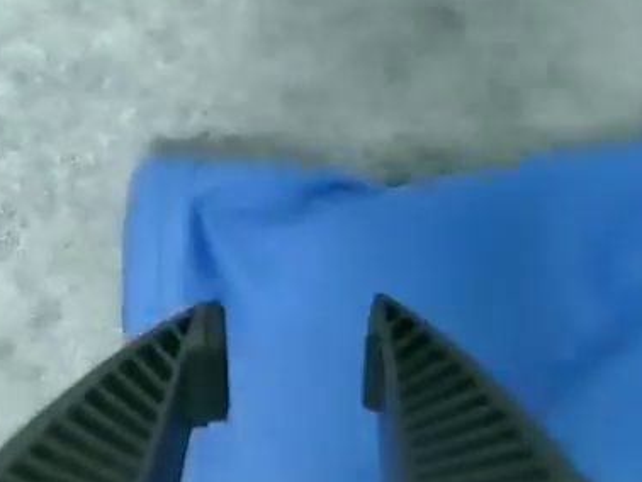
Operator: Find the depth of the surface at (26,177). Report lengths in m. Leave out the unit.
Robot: 0.207
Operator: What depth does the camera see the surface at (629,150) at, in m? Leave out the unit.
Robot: 0.210
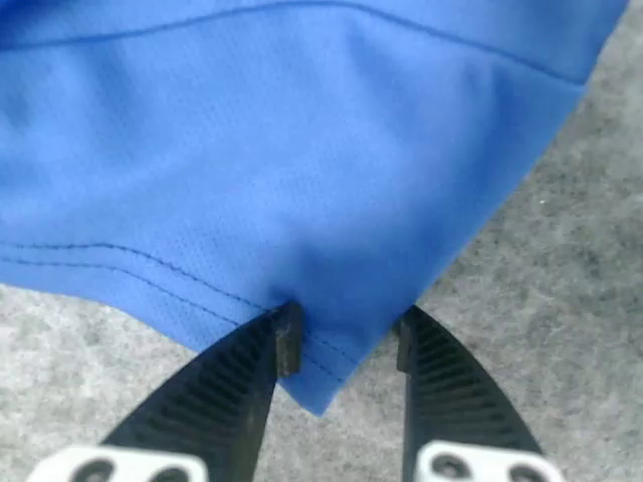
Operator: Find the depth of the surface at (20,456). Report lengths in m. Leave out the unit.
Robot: 0.124
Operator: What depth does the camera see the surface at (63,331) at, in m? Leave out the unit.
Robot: 0.116
